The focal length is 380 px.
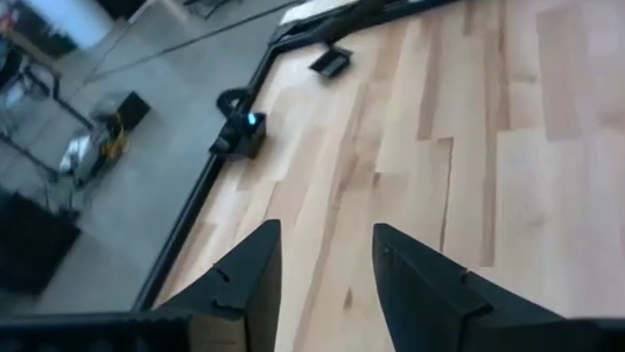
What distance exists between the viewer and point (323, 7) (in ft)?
2.546

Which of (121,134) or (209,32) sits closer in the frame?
(121,134)

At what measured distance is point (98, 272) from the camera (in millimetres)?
2125

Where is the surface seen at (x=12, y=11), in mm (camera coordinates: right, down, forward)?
(-3768, -2071, 4503)

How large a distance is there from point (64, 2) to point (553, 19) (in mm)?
5879

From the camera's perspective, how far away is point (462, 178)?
0.394 metres

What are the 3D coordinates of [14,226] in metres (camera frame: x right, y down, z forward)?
(-1.765, 0.301, 2.140)

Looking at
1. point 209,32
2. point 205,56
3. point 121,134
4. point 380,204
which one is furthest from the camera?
point 209,32

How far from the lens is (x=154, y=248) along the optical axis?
2.018 meters

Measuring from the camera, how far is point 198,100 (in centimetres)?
286.4

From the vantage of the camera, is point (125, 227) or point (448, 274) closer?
point (448, 274)

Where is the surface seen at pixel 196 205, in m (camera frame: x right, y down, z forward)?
(-0.177, 0.045, 0.569)

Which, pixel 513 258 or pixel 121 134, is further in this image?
pixel 121 134

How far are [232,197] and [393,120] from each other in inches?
9.94

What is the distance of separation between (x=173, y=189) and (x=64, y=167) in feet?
4.318

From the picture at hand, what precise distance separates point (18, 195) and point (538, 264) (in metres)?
2.678

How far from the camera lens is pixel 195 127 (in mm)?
2646

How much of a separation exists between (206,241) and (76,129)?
11.428 ft

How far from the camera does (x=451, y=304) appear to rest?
6.5 centimetres

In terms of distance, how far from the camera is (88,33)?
197.12 inches

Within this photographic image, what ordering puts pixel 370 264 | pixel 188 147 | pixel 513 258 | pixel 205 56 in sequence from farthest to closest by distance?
pixel 205 56
pixel 188 147
pixel 370 264
pixel 513 258

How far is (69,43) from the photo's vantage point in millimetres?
5089

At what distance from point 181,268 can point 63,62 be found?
6.152 metres
